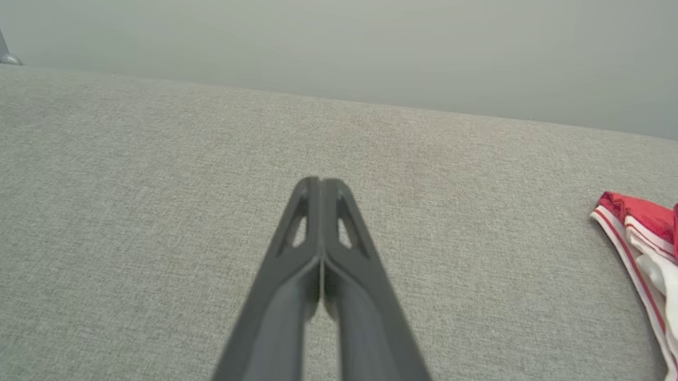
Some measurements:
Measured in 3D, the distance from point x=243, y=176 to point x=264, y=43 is 39.1 centimeters.
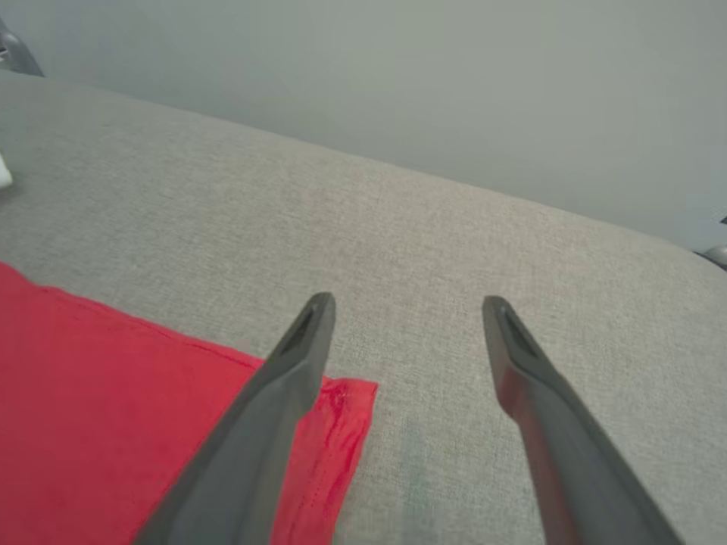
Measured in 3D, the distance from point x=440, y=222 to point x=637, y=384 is 17.2 centimeters.
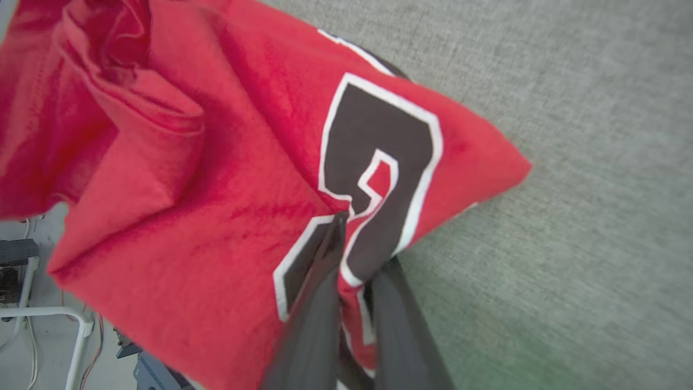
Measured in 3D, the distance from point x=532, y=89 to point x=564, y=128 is 1.5 centimeters.
